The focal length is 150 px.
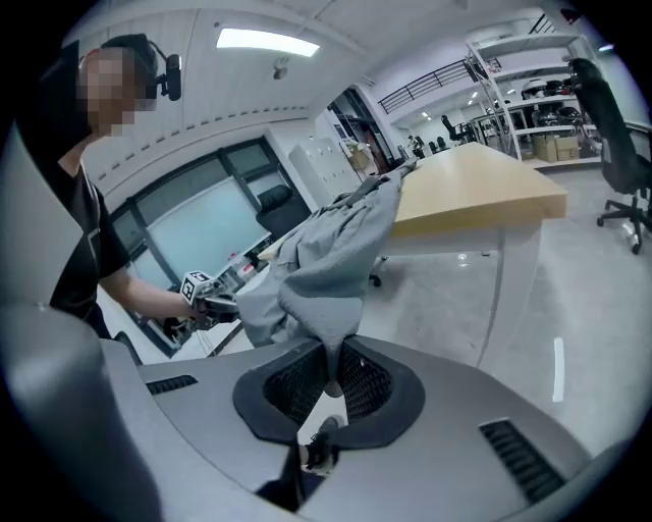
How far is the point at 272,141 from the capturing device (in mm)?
2412

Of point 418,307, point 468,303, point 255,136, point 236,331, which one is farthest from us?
point 255,136

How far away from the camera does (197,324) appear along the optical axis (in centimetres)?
33.8

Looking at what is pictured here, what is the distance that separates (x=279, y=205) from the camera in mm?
1325

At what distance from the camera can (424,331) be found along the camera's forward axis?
0.73m

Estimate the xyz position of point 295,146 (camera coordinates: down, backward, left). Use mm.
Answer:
(-1933, -2231, 642)

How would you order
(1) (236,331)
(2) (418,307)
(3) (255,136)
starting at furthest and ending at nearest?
1. (3) (255,136)
2. (1) (236,331)
3. (2) (418,307)

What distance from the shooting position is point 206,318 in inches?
13.54

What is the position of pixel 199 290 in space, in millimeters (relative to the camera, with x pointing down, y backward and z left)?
(81, -335, 364)

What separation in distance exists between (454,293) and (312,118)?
167.49 inches

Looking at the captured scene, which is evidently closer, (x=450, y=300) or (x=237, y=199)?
(x=450, y=300)

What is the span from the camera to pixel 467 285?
77.1cm

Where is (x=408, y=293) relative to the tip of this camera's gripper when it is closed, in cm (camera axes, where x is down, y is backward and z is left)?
(18.0, -90.8, -53.0)

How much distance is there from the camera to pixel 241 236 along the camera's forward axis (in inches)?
92.54

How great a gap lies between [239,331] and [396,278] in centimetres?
217.8

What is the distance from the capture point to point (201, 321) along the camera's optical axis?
13.34 inches

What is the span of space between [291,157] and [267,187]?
27.97 inches

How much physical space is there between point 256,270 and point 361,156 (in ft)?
11.98

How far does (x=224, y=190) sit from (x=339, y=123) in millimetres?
3600

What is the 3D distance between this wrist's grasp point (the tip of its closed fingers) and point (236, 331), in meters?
2.46

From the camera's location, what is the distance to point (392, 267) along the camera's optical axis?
1.35m

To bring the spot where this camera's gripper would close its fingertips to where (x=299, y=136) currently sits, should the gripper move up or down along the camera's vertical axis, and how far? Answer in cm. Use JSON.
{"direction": "up", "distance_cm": 264.9}

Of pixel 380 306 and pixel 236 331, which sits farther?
pixel 236 331

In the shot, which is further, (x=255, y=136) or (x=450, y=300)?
(x=255, y=136)

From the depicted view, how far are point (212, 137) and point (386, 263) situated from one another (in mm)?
3056

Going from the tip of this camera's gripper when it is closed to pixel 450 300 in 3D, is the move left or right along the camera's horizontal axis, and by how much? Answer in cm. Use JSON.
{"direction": "right", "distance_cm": 70.3}

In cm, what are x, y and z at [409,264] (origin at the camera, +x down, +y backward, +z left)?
(3.9, -125.4, -65.0)
